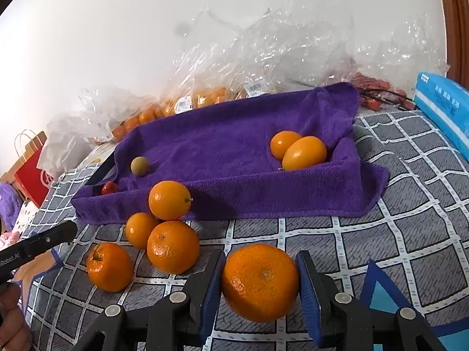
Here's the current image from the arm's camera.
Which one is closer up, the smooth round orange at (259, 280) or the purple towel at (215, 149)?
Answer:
The smooth round orange
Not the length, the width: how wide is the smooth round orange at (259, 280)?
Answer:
Roughly 3.7 cm
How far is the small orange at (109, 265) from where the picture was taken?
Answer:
Roughly 13.7 cm
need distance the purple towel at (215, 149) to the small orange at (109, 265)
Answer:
Roughly 19.3 cm
